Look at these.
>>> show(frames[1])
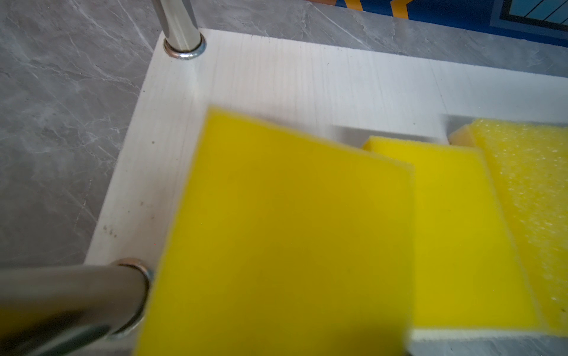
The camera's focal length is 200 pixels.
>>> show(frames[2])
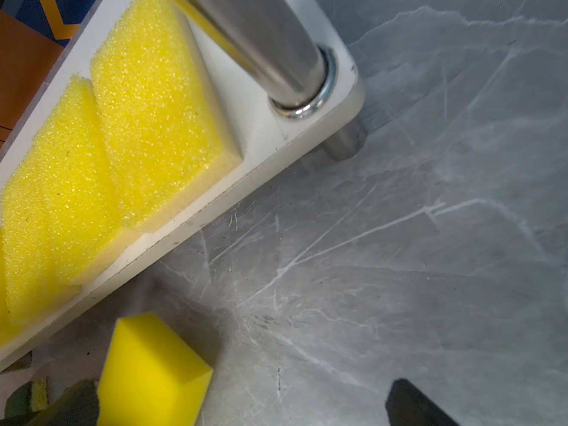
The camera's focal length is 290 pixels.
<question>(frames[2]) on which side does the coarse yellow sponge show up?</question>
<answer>Left</answer>
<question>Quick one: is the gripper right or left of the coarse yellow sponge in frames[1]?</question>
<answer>Left</answer>
